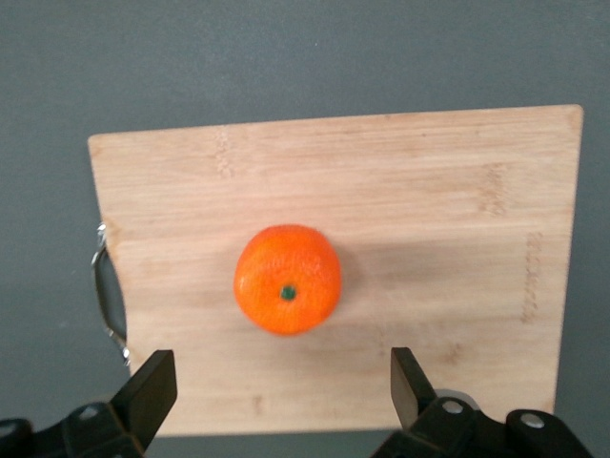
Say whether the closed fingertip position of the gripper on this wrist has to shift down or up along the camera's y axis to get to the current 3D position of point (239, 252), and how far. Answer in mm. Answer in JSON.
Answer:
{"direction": "up", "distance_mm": 48}

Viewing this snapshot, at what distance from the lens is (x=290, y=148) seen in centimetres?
24.9

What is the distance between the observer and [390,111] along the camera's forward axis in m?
0.25

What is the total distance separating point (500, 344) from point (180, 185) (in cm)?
26.3

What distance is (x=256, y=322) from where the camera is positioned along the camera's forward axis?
227mm

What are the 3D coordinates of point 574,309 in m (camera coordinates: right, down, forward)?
(0.204, 0.059, 0.280)

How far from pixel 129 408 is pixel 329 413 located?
0.21 m

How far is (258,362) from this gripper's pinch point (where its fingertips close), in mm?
128

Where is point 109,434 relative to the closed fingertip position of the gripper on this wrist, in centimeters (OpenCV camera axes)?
(-4.0, -1.1, -7.1)

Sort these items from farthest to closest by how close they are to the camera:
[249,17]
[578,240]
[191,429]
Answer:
[191,429], [578,240], [249,17]

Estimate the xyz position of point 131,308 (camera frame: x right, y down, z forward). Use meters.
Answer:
(-0.133, 0.057, 0.277)

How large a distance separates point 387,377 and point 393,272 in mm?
85

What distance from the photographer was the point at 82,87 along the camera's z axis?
0.832 feet

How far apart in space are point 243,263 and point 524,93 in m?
0.22

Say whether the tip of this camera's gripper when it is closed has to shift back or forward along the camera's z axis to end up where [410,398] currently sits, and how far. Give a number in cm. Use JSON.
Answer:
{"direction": "back", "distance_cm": 4.2}

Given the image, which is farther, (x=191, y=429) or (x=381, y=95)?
(x=191, y=429)

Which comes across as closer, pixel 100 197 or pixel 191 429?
pixel 100 197

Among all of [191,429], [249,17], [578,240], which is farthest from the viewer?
[191,429]

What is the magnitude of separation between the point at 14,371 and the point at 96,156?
19.6 centimetres

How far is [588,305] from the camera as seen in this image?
28.0 cm

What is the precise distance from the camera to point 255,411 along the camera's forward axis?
29.3 cm

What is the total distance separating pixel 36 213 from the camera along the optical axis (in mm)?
273

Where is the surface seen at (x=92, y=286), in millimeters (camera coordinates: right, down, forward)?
(-166, 42, 284)

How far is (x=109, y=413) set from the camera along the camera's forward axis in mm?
105

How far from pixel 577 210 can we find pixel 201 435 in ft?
1.13

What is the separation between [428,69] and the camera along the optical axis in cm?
24.8
